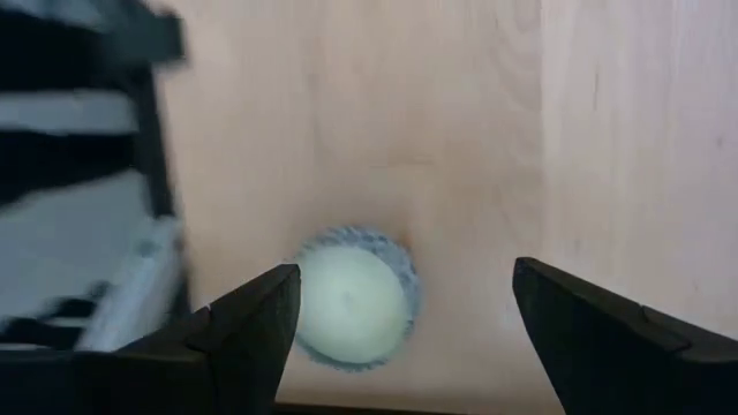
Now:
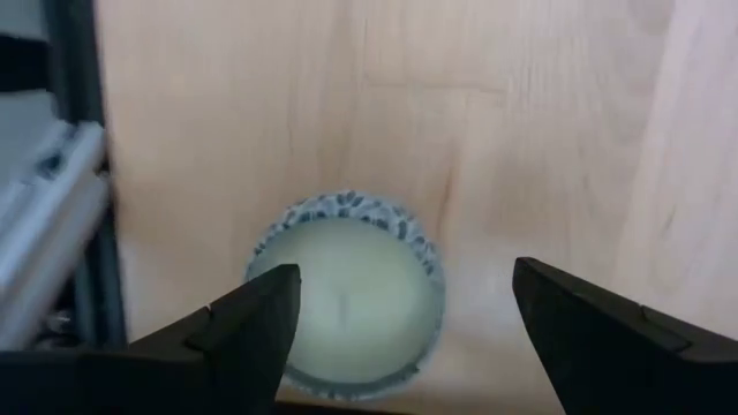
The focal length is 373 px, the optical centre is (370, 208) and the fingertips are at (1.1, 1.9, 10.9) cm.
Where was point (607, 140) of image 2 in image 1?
[515, 185]
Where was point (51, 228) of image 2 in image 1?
[148, 291]
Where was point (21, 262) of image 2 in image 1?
[134, 314]
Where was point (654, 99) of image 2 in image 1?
[543, 154]
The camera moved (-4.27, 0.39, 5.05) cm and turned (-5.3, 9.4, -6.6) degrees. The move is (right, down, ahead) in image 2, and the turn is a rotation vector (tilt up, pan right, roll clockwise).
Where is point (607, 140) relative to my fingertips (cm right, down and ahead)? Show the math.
Match in image 1: (515, 185)
Lens distortion: small
Without the rotation = (515, 185) rotated by (5.3, -9.4, 6.6) degrees = (453, 165)
Parallax in x = 453 - 607 = -154 px
Pixels from centre = 453 - 370 = 83 px
Depth = (focal length * move right - pixels from centre * move ahead) / parallax = (373 * (-4.27) - 83 * 5.05) / (-154) = (-1592.71 - 419.15) / (-154) = -2011.86 / (-154) = 13.1 cm
Right of the camera = (x - centre x) * depth / focal length = (607 - 370) * 13.1 / 373 = 8.3 cm
Down from the camera = (y - centre y) * depth / focal length = (140 - 208) * 13.1 / 373 = -2.4 cm
From the fingertips = (right, down, depth) - fingertips = (8.3, -2.4, 13.1) - (1.1, 1.9, 10.9) = (7.2, -4.3, 2.2) cm
Between the fingers? no
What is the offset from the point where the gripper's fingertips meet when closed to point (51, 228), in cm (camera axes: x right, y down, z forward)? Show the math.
Match in image 1: (148, 291)
Lens distortion: small
Without the rotation = (148, 291) rotated by (5.3, -9.4, 6.6) degrees = (52, 231)
Parallax in y = 231 - 228 = 3 px, too small to triangulate
Estimated depth: about 13.1 cm
Right of the camera: about -11.4 cm
Down from the camera: about 0.7 cm
From the fingertips = (right, down, depth) - fingertips = (-11.4, 0.7, 13.1) - (1.1, 1.9, 10.9) = (-12.5, -1.2, 2.2) cm
Between the fingers? no
